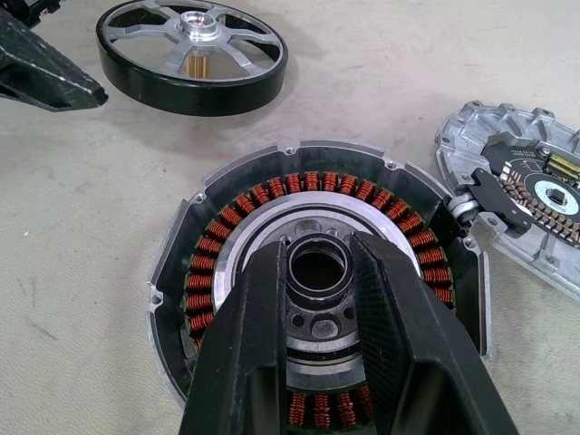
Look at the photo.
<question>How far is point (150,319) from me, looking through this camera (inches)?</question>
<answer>3.7</answer>
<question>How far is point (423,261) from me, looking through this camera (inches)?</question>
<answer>4.3</answer>
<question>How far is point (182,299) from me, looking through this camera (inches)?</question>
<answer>4.1</answer>
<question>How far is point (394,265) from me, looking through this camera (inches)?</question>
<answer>2.9</answer>
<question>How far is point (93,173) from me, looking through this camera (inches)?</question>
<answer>6.0</answer>
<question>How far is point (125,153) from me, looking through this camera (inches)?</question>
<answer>6.2</answer>
